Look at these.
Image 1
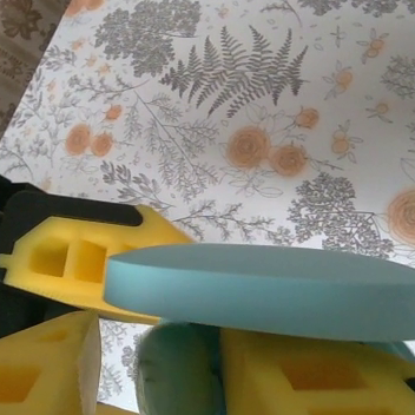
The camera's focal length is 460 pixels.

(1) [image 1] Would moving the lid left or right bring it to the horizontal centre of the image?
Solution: left
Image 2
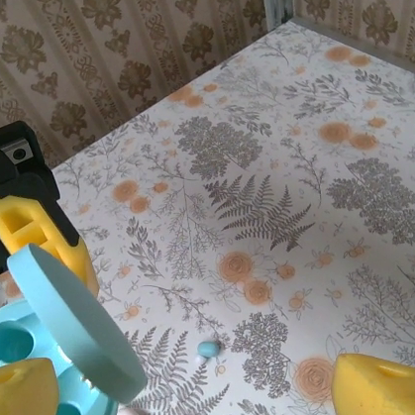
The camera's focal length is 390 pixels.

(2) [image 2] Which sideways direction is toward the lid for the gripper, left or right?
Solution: left
